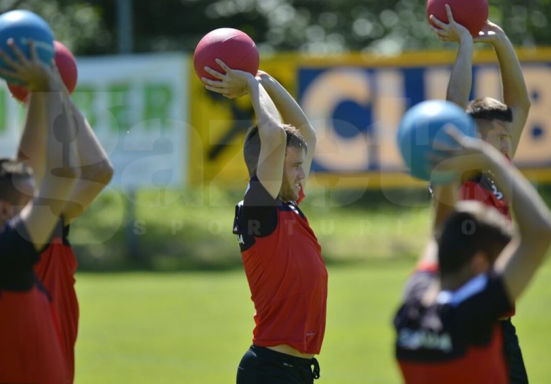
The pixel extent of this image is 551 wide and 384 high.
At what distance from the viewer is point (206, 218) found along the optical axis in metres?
53.9

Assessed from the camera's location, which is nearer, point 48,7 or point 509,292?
point 509,292

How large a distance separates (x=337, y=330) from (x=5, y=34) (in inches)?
729

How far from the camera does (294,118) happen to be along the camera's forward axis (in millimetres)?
12032

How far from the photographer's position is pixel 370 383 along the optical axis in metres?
20.2

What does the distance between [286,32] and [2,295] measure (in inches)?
2122

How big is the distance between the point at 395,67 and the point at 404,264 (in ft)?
15.7

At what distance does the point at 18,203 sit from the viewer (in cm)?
857

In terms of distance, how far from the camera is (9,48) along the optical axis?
861cm

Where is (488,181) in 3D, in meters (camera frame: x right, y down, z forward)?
(1.41, -0.07, 11.78)

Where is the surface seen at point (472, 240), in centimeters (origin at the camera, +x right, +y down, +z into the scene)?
(83, 20, 750)

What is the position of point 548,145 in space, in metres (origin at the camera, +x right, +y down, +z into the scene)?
(6.29, -1.07, 40.89)

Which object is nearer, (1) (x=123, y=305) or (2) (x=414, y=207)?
(1) (x=123, y=305)

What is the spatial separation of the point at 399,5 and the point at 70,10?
12.6 meters

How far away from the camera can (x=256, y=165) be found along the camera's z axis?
410 inches

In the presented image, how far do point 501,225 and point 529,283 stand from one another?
271mm

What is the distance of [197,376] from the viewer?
68.9ft

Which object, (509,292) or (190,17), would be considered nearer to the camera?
(509,292)

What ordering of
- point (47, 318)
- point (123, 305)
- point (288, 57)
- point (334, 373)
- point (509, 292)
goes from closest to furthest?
point (509, 292)
point (47, 318)
point (334, 373)
point (123, 305)
point (288, 57)

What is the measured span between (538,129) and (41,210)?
110 feet

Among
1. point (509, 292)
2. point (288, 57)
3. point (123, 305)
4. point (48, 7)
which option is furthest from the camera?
point (48, 7)

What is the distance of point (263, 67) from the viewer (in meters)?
40.6

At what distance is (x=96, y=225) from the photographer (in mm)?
52526
